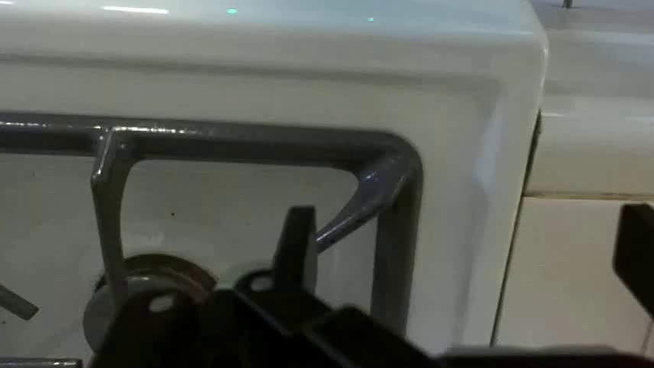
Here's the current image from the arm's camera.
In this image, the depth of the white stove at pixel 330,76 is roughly 228 millimetres.
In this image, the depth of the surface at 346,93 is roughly 232 millimetres.
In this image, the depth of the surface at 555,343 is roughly 291 millimetres.
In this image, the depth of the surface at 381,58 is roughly 221 millimetres.
